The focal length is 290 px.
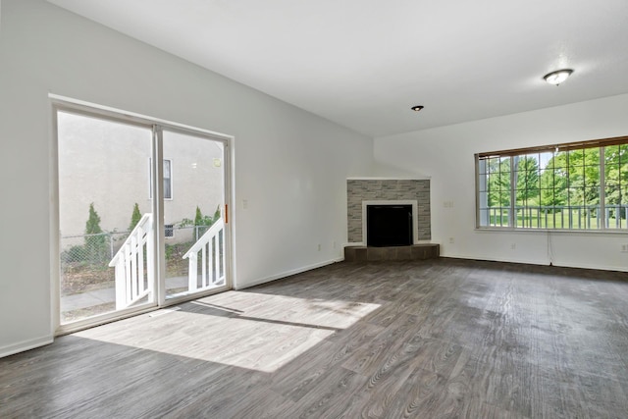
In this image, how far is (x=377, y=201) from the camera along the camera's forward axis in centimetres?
600

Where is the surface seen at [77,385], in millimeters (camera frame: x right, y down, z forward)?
(-1421, 1053, 1729)

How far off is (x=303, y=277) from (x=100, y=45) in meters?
3.57

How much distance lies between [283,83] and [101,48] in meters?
1.96

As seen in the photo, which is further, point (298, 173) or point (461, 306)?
point (298, 173)

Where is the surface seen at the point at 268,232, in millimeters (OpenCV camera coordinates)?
(-664, 328, 4195)

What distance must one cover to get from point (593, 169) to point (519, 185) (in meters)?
1.01

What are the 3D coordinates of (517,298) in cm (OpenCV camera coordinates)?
(230, 101, 326)

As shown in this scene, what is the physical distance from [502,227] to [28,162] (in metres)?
6.65

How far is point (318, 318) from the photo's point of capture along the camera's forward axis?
107 inches

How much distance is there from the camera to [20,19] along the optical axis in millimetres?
2162

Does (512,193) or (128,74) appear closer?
(128,74)

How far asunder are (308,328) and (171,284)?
1728 mm

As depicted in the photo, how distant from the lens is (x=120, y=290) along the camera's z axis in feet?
9.43

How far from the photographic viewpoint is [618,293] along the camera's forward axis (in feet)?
11.0

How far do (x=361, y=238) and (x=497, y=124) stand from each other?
131 inches

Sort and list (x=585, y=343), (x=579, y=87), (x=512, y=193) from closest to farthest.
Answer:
(x=585, y=343)
(x=579, y=87)
(x=512, y=193)

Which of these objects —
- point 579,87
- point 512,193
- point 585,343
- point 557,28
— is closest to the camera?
point 585,343

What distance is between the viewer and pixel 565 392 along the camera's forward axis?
5.25ft

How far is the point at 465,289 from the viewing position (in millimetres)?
3615

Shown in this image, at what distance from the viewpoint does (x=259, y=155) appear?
13.4 feet

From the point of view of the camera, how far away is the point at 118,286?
2861 millimetres

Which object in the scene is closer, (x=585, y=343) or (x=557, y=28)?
(x=585, y=343)
